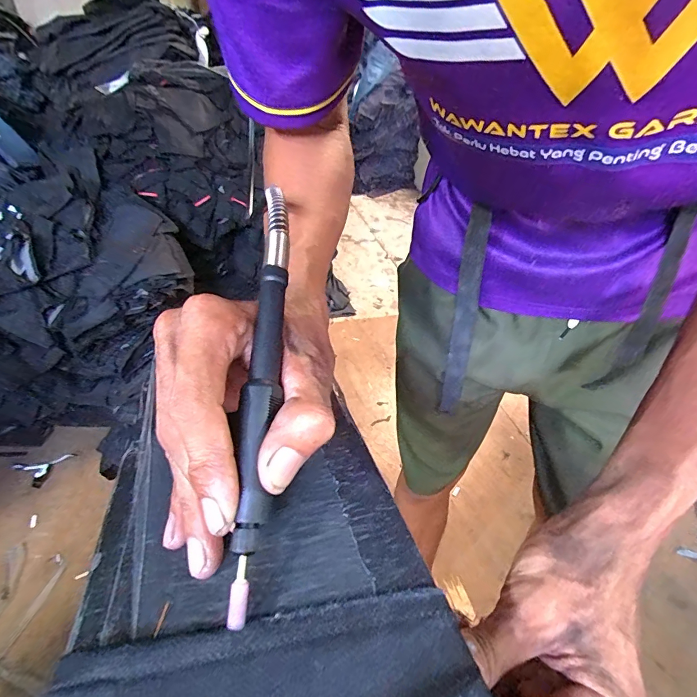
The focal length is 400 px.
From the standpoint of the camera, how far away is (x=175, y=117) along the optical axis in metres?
1.502

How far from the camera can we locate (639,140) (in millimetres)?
203

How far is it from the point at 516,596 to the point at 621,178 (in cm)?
23.2

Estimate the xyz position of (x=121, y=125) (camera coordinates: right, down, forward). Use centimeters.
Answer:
(-84.5, -83.3, 147.4)

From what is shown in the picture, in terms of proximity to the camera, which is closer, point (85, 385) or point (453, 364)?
point (453, 364)

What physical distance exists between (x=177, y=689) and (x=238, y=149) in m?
1.761

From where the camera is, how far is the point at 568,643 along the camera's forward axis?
176 millimetres

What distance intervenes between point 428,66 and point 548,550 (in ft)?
0.829

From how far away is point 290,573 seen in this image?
168 millimetres

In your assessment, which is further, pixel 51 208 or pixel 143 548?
pixel 51 208

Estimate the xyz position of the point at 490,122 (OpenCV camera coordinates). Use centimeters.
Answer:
(8.0, -12.7, 22.4)

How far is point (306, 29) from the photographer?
0.247m

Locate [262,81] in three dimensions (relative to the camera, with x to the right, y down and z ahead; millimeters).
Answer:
(-62, -193, 285)

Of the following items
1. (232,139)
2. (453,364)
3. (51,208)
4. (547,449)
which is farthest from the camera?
(232,139)

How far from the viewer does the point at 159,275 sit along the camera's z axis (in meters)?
1.367

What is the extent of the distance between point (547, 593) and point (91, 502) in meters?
1.465

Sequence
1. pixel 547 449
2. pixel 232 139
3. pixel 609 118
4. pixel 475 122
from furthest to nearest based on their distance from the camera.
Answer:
pixel 232 139
pixel 547 449
pixel 475 122
pixel 609 118

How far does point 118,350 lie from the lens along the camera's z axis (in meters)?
1.395

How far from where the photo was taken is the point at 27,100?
204.7 centimetres

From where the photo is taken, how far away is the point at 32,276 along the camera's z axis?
4.172 ft

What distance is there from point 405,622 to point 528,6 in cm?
25.2

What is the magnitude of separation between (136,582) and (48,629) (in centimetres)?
116.7

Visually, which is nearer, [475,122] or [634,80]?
[634,80]
